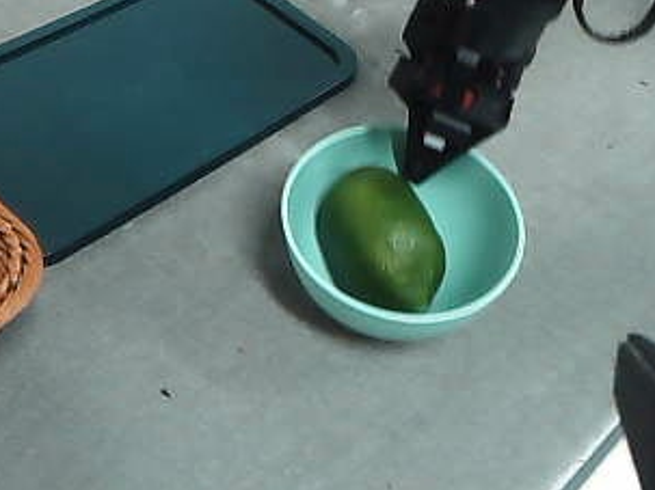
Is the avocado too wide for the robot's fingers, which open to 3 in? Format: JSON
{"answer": false}
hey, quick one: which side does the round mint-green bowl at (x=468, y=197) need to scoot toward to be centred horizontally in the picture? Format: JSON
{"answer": "left"}
